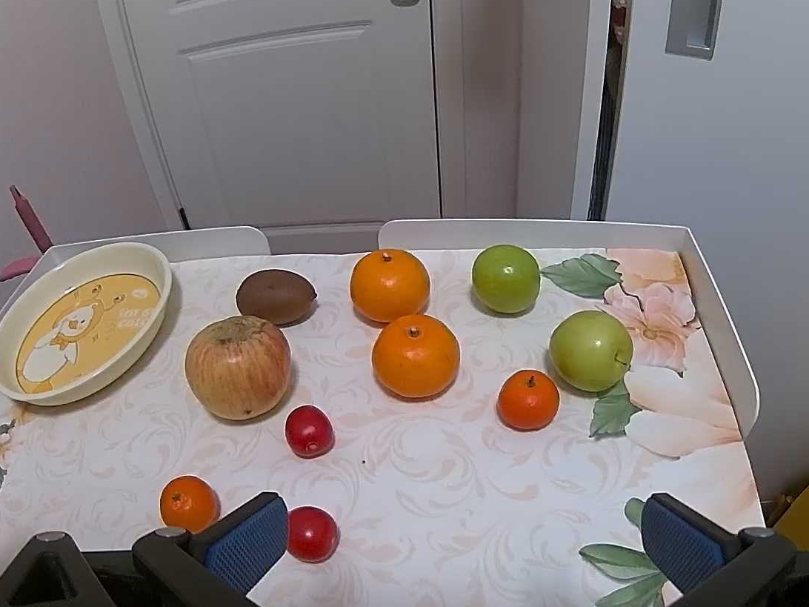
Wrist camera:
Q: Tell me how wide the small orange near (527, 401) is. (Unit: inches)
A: approximately 1.5in
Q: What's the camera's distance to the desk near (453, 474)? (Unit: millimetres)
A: approximately 333mm
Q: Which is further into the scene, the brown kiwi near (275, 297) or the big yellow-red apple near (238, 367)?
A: the brown kiwi
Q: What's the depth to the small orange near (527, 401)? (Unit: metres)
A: approximately 0.340m
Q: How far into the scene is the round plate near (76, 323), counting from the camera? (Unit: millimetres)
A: approximately 425mm
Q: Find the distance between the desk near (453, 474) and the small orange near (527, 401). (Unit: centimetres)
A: approximately 6.4cm
